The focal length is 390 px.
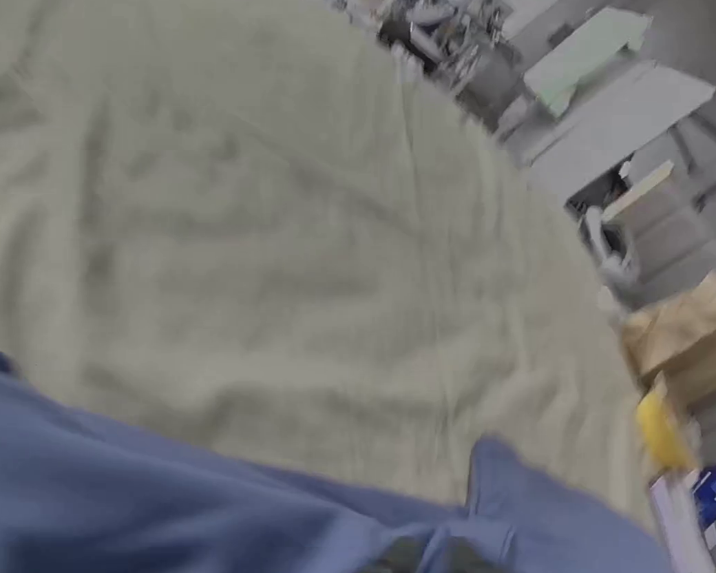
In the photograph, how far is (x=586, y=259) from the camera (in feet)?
2.716

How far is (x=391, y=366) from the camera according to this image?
214mm

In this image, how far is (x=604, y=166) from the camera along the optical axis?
8.020ft

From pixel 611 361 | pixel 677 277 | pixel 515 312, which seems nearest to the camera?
pixel 515 312

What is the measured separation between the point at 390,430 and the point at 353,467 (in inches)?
1.29

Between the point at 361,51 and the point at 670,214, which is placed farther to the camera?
the point at 670,214

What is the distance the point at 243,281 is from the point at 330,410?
0.245ft

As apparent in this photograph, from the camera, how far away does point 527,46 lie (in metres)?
4.624

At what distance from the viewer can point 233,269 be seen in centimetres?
18.9

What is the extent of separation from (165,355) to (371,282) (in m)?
0.140

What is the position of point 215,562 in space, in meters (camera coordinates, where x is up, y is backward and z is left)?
(-0.084, -0.101, 0.051)

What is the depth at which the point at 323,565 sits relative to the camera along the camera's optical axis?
4.55 inches

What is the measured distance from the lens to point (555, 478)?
24.3cm

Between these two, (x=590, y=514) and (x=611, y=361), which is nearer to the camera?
(x=590, y=514)

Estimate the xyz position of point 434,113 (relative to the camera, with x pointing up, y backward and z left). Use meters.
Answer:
(0.322, -0.676, -0.126)

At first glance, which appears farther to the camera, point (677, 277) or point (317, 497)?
point (677, 277)

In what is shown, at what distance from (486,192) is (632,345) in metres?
0.415

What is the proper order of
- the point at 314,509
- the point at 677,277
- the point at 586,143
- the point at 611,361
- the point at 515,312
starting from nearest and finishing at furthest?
1. the point at 314,509
2. the point at 515,312
3. the point at 611,361
4. the point at 677,277
5. the point at 586,143

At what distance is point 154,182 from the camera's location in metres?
0.189

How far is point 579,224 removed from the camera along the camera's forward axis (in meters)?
1.033

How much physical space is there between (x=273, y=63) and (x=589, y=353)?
52.9 centimetres

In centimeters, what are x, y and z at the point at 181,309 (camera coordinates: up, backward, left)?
(-0.7, -15.8, 7.5)

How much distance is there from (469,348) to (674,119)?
9.762 feet
